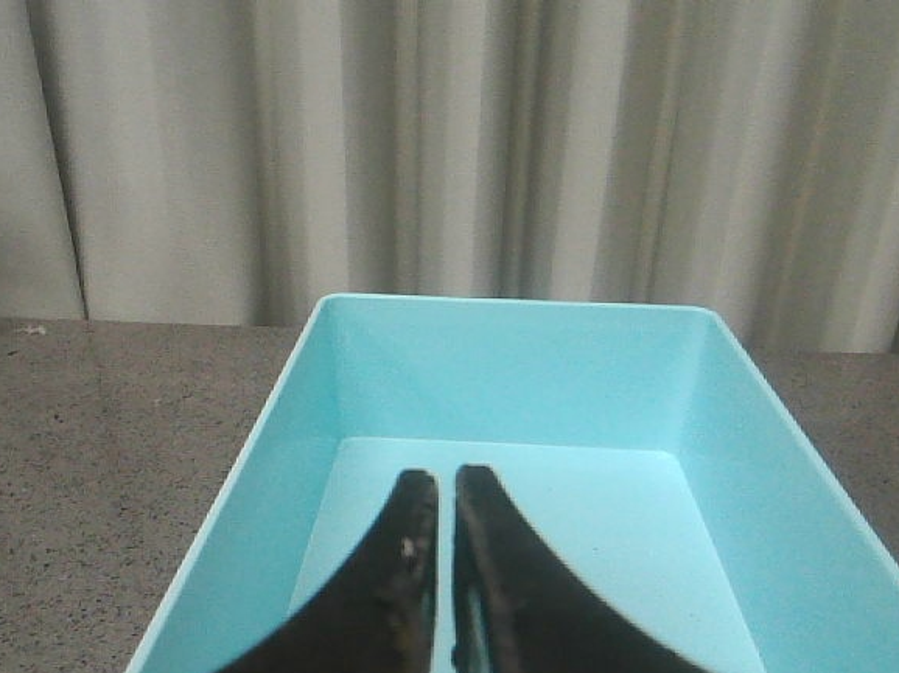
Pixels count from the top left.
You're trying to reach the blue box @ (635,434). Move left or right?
right

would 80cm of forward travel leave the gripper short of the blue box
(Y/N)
N

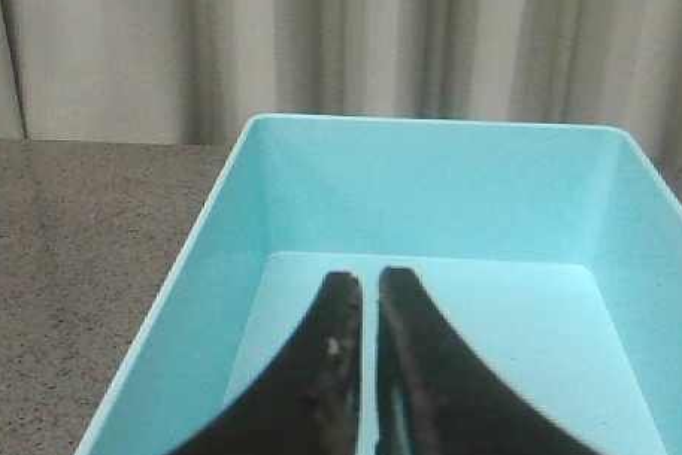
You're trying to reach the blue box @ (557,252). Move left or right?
right

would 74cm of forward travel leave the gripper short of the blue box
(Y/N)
N

